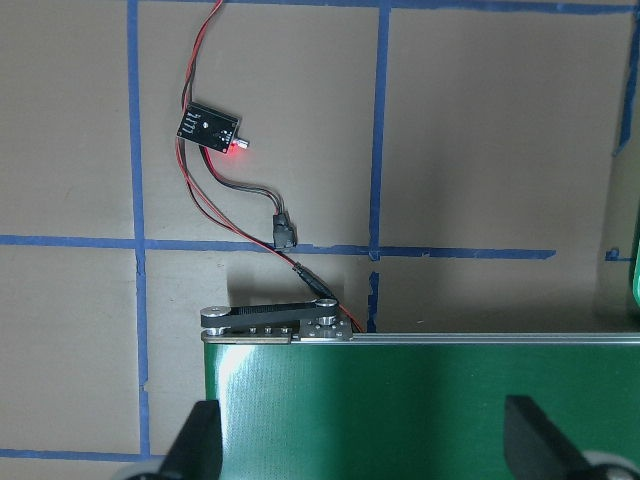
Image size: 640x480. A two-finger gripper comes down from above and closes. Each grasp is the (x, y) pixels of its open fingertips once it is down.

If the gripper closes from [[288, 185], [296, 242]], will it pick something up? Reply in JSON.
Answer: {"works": false, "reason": "slips"}

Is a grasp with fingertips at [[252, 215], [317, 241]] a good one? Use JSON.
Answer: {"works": true}

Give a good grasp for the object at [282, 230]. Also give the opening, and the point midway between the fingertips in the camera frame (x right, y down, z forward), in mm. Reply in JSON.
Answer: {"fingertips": [[264, 230], [304, 229]], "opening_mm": 41, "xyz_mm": [-39, -12, 472]}

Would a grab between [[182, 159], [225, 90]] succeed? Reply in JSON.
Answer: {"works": true}

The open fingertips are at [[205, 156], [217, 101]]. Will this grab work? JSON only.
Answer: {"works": true}

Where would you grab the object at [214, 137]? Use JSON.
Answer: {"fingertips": [[208, 158], [225, 102]]}

